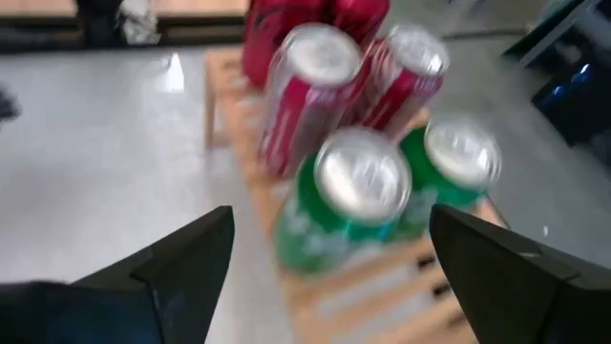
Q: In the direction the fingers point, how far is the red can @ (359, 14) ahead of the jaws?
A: 0.197 m
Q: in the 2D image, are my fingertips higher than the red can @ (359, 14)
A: No
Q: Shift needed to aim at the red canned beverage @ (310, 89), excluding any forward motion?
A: 0.007 m to the left, then 0.036 m up
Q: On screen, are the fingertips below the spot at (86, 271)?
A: No
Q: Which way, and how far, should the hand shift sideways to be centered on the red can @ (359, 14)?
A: 0.036 m to the right
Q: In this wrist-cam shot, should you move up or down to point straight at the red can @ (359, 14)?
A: Up
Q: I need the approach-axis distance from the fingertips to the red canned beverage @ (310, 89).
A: 0.106 m
